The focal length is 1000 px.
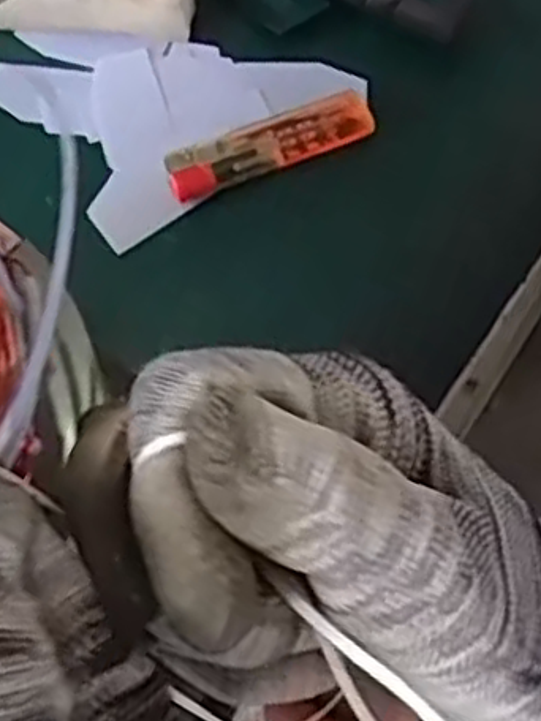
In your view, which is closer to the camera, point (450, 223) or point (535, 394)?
point (450, 223)

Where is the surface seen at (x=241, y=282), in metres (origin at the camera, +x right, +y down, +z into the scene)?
(-0.012, -0.032, 0.412)

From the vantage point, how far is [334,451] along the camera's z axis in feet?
0.55

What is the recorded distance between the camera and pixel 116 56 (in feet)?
1.39

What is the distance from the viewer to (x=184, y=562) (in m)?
0.16

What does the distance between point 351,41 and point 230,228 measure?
0.327 ft

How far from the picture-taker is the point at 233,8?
0.43 metres

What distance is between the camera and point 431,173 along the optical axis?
42.5 cm

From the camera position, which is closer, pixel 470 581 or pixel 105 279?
pixel 470 581

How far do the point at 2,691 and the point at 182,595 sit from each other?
0.04 metres

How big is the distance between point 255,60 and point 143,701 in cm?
31.1

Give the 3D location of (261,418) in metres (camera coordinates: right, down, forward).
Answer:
(-0.001, 0.009, 0.163)

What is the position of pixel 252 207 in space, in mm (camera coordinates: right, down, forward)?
(-7, -62, 406)

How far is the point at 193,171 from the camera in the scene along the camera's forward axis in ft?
1.29

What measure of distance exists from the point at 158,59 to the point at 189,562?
31.2 cm

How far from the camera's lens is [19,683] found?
5.46 inches

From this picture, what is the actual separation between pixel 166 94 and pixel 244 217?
67 millimetres

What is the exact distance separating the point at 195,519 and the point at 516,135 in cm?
30.4

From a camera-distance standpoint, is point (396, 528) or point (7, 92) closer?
point (396, 528)

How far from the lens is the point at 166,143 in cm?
41.3

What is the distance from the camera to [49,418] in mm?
218

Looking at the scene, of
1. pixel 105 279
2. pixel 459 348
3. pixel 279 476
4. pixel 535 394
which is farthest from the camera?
pixel 535 394

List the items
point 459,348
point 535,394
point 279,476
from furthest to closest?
point 535,394
point 459,348
point 279,476
